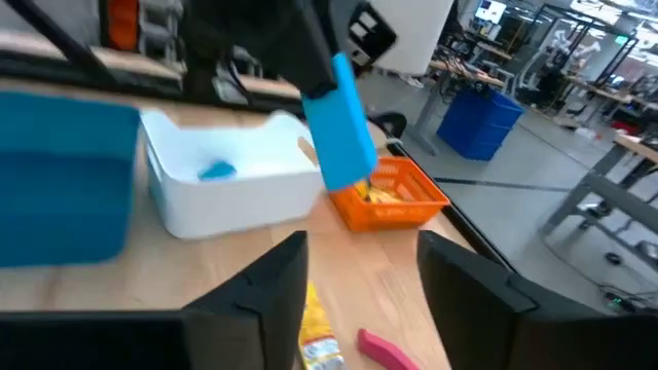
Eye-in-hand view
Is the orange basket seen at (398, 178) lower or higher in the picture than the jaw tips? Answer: Higher
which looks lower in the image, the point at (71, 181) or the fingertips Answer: The fingertips
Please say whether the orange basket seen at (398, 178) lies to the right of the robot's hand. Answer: Yep
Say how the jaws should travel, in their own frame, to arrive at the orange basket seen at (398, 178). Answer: Right by 9.8 cm, then down by 12.3 cm, then forward by 41.5 cm
